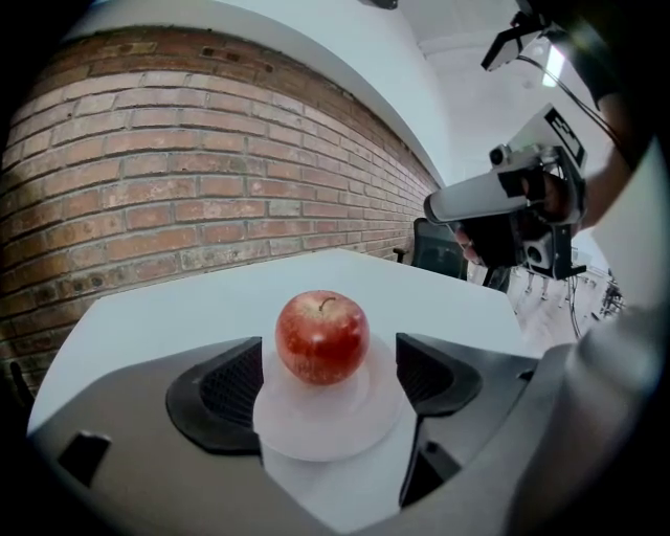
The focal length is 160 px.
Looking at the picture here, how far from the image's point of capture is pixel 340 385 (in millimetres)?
127

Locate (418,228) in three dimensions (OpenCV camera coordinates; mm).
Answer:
(710, -316, 1235)

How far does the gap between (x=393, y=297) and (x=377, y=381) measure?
17.6 centimetres

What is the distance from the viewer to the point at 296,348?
0.093 metres

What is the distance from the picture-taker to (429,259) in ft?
3.829

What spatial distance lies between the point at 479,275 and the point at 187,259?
310.4 centimetres

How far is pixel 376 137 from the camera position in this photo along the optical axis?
678 millimetres

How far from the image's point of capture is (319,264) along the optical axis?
0.455 m

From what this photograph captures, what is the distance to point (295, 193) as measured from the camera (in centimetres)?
46.2

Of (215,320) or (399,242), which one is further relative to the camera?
(399,242)

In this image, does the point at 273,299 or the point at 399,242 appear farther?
the point at 399,242

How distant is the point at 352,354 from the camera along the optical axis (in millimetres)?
98

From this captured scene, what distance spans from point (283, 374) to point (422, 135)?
1.347m

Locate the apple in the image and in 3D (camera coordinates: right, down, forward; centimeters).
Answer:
(321, 337), at (-0.8, 4.5, 9.4)

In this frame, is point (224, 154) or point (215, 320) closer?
point (215, 320)

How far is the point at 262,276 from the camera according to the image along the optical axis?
347mm

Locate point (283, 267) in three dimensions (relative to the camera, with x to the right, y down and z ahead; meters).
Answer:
(-0.139, 0.005, 0.413)

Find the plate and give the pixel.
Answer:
(314, 446)

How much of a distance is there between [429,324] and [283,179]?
49.9 cm
